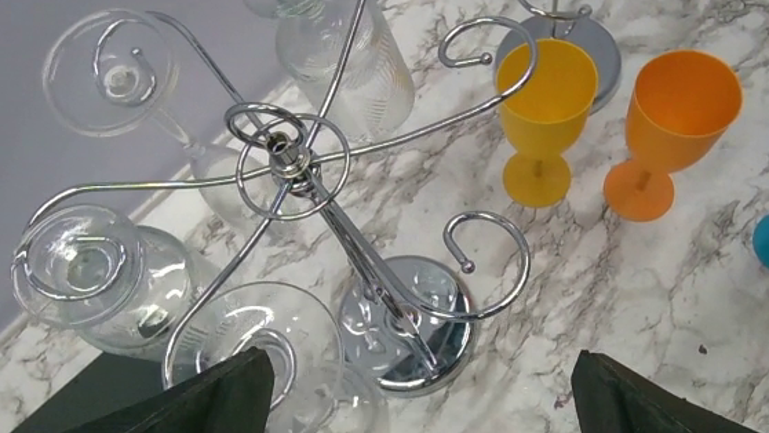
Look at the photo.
Which side of the yellow goblet at (534, 127), left or right as the camera sees it, would you poke so that it slides farther from the orange goblet at (687, 90)?
right

Someone sees this photo reflected in a mirror. Which half, right or left, should they look at to find the orange goblet at (687, 90)?
left

